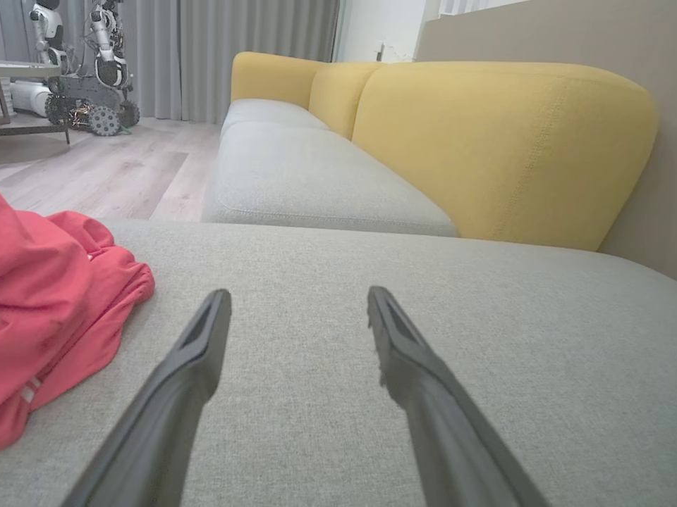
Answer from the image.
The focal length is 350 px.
Compared with the spot at (183, 413), the wood floor at (127, 169) is farther from the lens by 171 centimetres.
Judging by eye, the spot at (497, 126) is 80 centimetres from the camera.
The distance between the lens and the spot at (80, 398) is 21 centimetres.
In this image, the depth of the spot at (415, 131) is roughly 114 centimetres.
Weighing the spot at (537, 229) against the spot at (570, 253) for camera distance, the nearer is the spot at (570, 253).
The spot at (374, 205) is at a depth of 78 centimetres.
